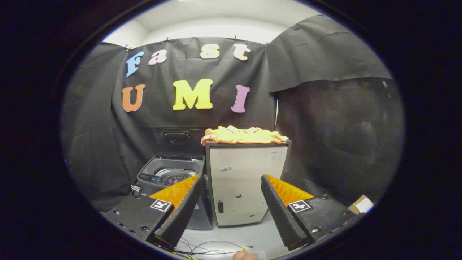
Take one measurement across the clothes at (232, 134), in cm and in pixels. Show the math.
Actual span: about 37.5 cm
Endpoints: (204, 135), (280, 134)
Apparent span = sqrt((280 - 204)^2 + (135 - 134)^2) = 76 px
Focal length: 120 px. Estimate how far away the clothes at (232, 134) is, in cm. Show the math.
Distance = focal length * actual span / apparent span = 120 * 37.5 / 76 = 59.2 cm
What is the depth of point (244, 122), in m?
1.097
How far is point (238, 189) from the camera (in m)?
0.515
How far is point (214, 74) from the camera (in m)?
0.950
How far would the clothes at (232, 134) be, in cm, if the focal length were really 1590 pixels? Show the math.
Distance = focal length * actual span / apparent span = 1590 * 37.5 / 76 = 784.5 cm
